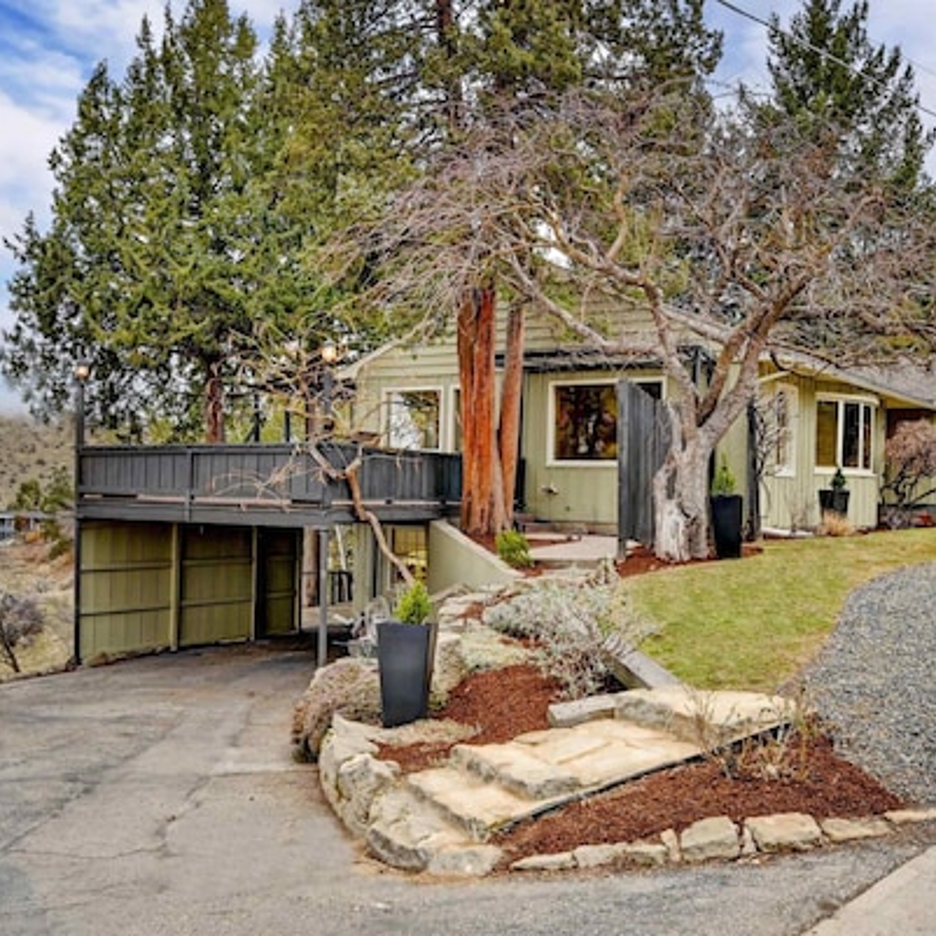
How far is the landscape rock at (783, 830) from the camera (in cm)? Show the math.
Opposite edges: (749, 834), (820, 829)
True size ~ 30.7 cm
Apparent size = sqrt((820 - 749)**2 + (834 - 829)**2) = 71 px
Focal length ~ 930 px
Depth = focal length * true size / apparent size = 930 * 30.7 / 71 = 402.1 cm
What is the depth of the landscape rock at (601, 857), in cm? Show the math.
Opposite edges: (572, 855), (623, 850)
True size ~ 22.2 cm
Apparent size = sqrt((623 - 572)**2 + (855 - 850)**2) = 51 px
Depth = focal length * true size / apparent size = 930 * 22.2 / 51 = 404.8 cm
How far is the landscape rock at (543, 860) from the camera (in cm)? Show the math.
Opposite edges: (511, 866), (575, 860)
True size ~ 28.1 cm
Apparent size = sqrt((575 - 511)**2 + (866 - 860)**2) = 64 px
Depth = focal length * true size / apparent size = 930 * 28.1 / 64 = 408.3 cm
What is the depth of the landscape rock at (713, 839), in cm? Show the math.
Opposite edges: (679, 839), (740, 839)
True size ~ 26.2 cm
Apparent size = 740 - 679 = 61 px
Depth = focal length * true size / apparent size = 930 * 26.2 / 61 = 399.4 cm
